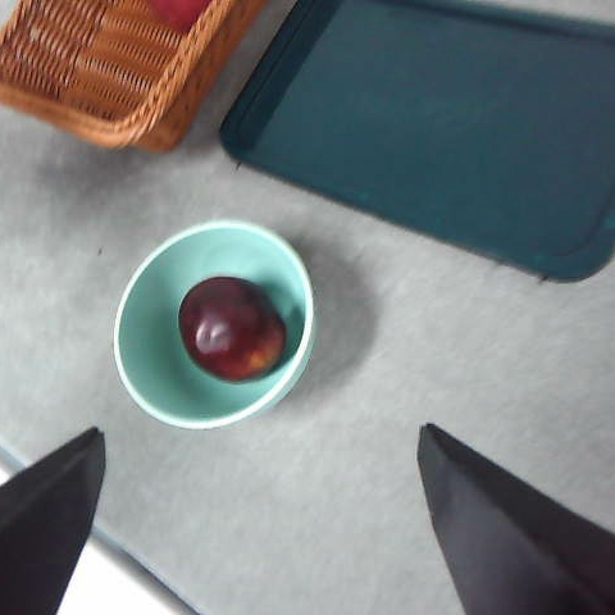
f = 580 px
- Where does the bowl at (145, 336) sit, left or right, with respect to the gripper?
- left
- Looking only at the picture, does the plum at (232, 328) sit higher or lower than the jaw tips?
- higher
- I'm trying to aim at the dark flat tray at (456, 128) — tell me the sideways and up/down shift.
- right: 4.8in, then up: 1.7in
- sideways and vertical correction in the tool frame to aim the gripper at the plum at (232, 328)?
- left: 0.6in, then down: 2.1in
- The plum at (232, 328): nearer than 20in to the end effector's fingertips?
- yes
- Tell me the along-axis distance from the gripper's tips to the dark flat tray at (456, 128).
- approximately 10.7in
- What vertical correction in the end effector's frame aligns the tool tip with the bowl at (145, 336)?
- down: 2.9in
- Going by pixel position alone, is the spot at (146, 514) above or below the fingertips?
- below
